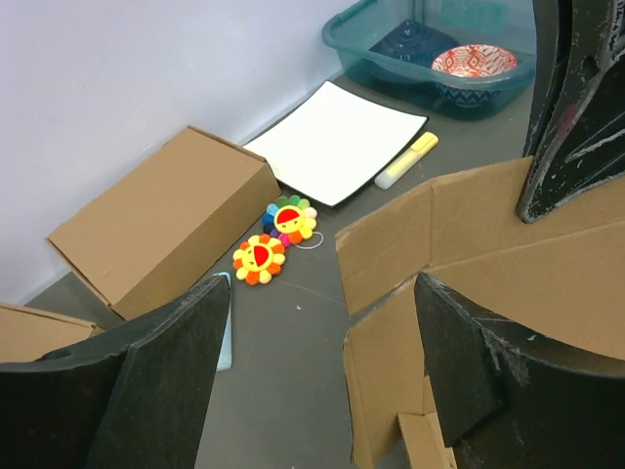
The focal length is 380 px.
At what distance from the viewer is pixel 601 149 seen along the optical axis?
0.174m

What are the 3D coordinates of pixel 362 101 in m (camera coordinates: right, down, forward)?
(0.074, -0.220, 0.625)

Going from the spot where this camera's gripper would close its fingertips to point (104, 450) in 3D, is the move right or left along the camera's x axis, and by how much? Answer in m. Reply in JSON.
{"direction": "left", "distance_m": 0.040}

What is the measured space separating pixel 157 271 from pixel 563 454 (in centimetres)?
44.0

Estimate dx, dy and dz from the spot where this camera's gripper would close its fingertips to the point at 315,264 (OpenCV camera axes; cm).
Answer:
(-0.3, 1.6, 31.9)

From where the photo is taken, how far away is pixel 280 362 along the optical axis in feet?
1.320

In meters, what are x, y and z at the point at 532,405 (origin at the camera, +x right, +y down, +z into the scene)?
(0.037, 0.030, 0.065)

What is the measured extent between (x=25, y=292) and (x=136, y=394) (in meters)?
0.616

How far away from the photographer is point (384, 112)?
0.595 m

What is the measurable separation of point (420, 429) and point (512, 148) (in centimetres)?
39.5

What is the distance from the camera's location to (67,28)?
0.444 m

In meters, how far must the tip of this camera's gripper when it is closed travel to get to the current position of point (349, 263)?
0.032

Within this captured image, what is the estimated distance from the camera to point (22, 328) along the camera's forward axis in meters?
0.418

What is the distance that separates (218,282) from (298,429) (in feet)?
0.909

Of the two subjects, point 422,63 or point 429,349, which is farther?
point 422,63

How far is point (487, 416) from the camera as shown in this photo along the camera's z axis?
8.3 cm

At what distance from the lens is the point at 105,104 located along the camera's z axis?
1.677 feet

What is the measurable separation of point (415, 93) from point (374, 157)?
16.0cm

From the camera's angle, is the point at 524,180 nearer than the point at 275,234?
Yes

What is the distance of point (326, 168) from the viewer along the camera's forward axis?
54.9 cm

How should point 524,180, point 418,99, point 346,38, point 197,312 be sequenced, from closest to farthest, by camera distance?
1. point 197,312
2. point 524,180
3. point 418,99
4. point 346,38

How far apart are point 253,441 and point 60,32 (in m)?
0.501

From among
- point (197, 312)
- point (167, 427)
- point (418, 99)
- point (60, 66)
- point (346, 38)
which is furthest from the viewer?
point (346, 38)

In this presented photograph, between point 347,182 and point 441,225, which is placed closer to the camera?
point 441,225

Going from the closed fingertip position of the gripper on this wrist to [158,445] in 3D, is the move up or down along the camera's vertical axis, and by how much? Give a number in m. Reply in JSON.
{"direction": "down", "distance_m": 0.030}

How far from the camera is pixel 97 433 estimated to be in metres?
0.065

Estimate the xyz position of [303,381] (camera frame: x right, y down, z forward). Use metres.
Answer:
(-0.015, 0.148, 0.385)
